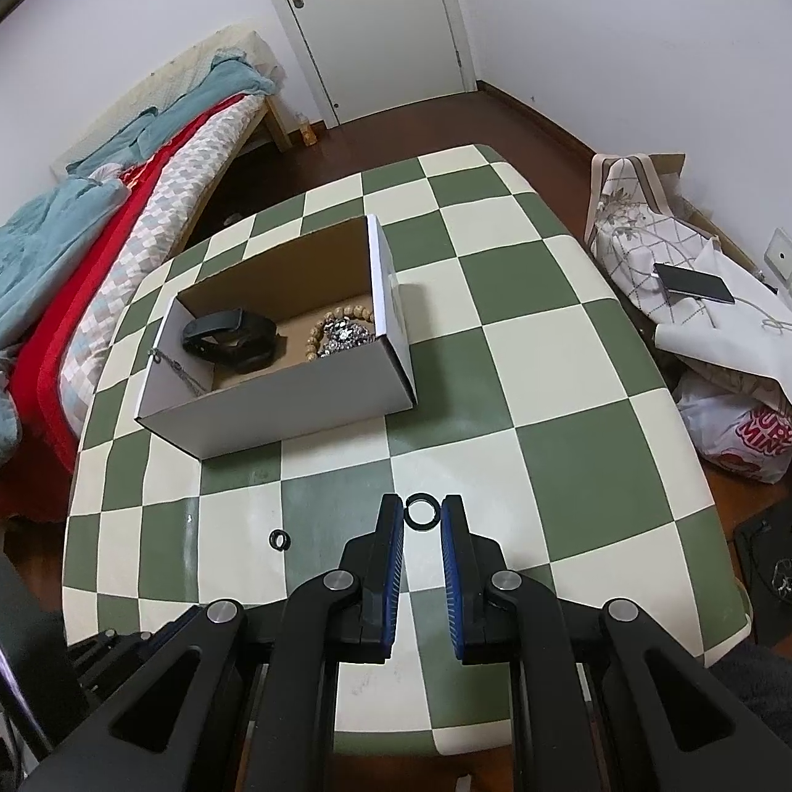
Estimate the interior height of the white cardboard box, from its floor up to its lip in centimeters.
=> 7.1
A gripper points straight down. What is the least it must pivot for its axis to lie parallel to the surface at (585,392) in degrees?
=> 90
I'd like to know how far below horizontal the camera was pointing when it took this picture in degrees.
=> 56
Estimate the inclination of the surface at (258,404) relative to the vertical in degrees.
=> 2
